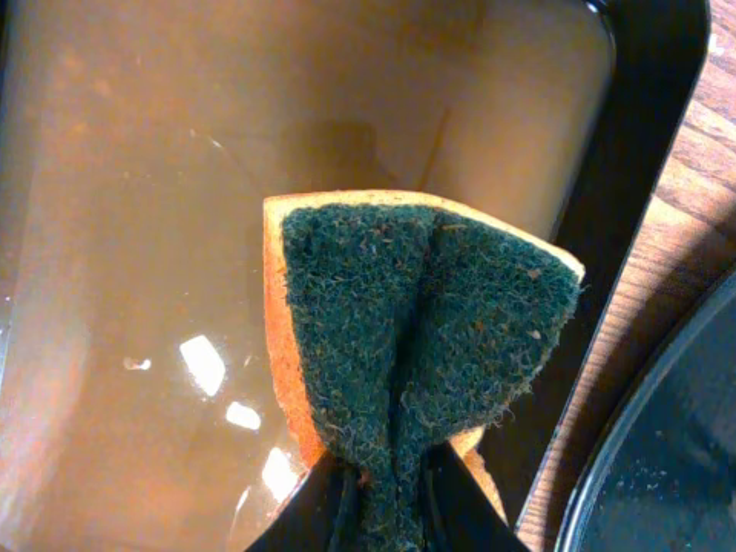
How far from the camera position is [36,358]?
165mm

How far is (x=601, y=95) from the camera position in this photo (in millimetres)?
159

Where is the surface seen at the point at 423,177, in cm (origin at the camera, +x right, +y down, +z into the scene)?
(1.8, -3.2, 16.2)

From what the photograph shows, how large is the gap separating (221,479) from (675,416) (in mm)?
173

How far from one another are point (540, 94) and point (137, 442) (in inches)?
7.11

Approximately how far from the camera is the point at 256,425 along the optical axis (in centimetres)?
17.9

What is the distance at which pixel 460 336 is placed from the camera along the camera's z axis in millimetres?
83

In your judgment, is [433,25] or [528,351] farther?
[433,25]

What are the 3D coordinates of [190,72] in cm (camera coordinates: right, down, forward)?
(-5.2, -6.0, 14.9)

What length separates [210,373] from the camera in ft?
0.566

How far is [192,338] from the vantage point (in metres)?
0.169

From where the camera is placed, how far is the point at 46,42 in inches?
5.64

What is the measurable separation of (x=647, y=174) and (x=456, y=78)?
0.064m

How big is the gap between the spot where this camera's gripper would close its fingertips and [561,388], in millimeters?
77

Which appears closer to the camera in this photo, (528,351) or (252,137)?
(528,351)

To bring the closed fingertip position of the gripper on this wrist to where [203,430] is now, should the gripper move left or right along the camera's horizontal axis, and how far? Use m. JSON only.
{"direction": "left", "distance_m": 0.061}

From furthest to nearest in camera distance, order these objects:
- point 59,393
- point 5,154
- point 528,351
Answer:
point 59,393, point 5,154, point 528,351

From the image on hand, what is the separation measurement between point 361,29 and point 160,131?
0.223 feet

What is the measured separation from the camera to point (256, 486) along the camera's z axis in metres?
0.185

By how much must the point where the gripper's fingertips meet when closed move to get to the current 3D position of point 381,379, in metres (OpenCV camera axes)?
(-0.001, -0.017, -0.012)

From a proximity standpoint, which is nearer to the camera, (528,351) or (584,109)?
(528,351)

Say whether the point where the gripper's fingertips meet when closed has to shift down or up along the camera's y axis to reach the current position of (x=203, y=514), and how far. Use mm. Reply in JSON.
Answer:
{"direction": "down", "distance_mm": 54}

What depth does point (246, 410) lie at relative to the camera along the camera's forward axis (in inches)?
6.97

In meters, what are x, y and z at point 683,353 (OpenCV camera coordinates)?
(0.113, 0.028, 0.172)

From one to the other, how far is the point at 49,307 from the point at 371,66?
127mm

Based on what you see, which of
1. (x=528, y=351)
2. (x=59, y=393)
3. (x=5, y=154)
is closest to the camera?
(x=528, y=351)

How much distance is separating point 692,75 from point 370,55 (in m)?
0.090
